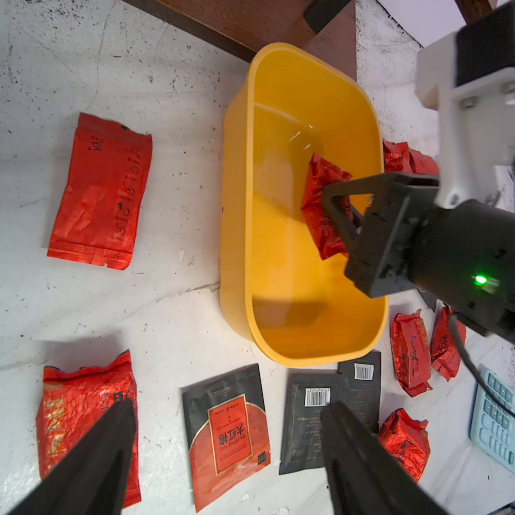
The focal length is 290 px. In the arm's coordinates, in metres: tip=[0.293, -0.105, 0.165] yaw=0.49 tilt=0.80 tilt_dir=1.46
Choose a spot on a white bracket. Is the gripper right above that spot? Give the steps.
White bracket: pixel (469, 97)
Where the gripper would land: (134, 353)
Error right in the image ≈ 0.123 m
Error up in the image ≈ 0.133 m
Image right, in the arm's axes = (cos(yaw), sin(yaw)) = (cos(0.49), sin(0.49)) = (0.882, 0.471)
Image up, in the arm's axes = (-sin(yaw), cos(yaw)) = (-0.471, 0.882)
Move = error right × image right + error up × image up = 0.123 × (0.882, 0.471) + 0.133 × (-0.471, 0.882) = (0.046, 0.175) m
New position = tip + move = (0.293, -0.105) + (0.046, 0.175) = (0.339, 0.070) m
Distance to move = √(0.046² + 0.175²) = 0.181 m
Lined up (within 0.02 m)? 0.181 ≥ 0.02, so no
